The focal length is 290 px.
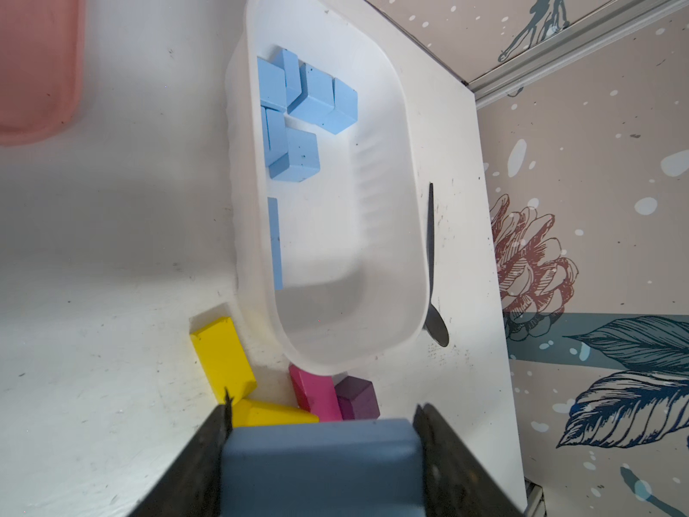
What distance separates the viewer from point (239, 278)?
19.5 centimetres

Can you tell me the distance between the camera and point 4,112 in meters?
0.13

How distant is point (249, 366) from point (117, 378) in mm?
74

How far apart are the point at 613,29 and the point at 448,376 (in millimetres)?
562

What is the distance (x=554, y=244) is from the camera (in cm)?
55.3

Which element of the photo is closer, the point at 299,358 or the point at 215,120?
the point at 299,358

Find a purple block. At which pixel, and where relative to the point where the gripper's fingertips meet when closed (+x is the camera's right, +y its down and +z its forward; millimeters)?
[358, 396], offset (18, 56, 144)

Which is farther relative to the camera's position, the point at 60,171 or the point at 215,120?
the point at 215,120

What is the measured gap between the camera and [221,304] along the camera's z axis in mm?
197

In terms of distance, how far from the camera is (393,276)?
282 millimetres

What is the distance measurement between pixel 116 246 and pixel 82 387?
0.234 ft

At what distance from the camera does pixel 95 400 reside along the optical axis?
0.475ft

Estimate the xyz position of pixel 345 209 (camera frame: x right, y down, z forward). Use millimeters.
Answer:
(0, -47, 293)

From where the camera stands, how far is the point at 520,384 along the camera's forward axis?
601 millimetres

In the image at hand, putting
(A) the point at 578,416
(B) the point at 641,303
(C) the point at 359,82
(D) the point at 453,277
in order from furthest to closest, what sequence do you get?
(A) the point at 578,416 > (B) the point at 641,303 > (D) the point at 453,277 > (C) the point at 359,82

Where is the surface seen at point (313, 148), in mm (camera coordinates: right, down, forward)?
(-26, -83, 230)

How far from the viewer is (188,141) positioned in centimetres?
19.2

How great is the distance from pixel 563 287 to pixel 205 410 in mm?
600
